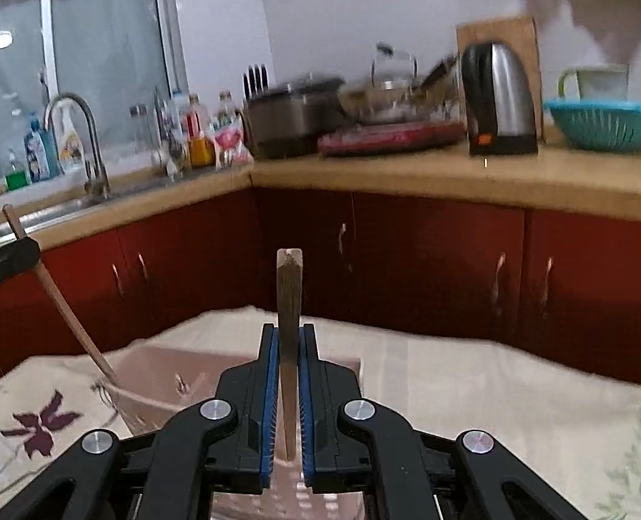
What's the distance to the surface at [75, 369] from the camera position? Measure in cm.
50.7
What's the z-distance of the pink utensil basket seen at [160, 378] from the camera? Measure in cm.
28.4
i need the depth for the table seen at [504, 399]
Measure in cm.
37.1
Judging from the image, how far is the pink utensil basket seen at [160, 378] from the table seen at [504, 399]? Measure in cm.
35.5
